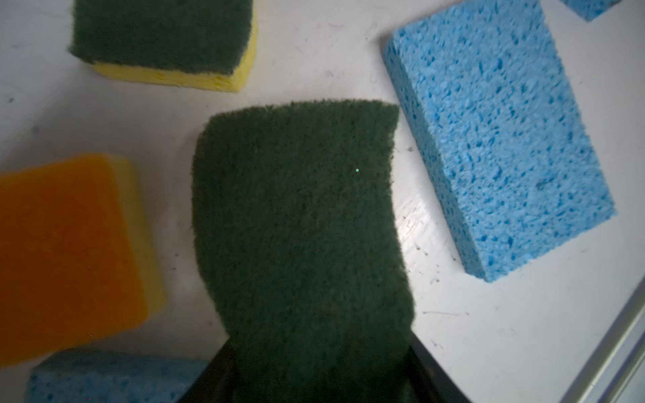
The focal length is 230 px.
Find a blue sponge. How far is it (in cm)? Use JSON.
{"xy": [482, 87], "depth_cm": 10.7}
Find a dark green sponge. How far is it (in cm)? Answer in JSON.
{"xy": [184, 35], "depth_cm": 9.2}
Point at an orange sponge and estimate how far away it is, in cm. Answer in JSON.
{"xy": [81, 287], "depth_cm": 9.0}
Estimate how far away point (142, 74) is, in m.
0.10
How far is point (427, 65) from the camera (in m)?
0.10
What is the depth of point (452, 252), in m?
0.12
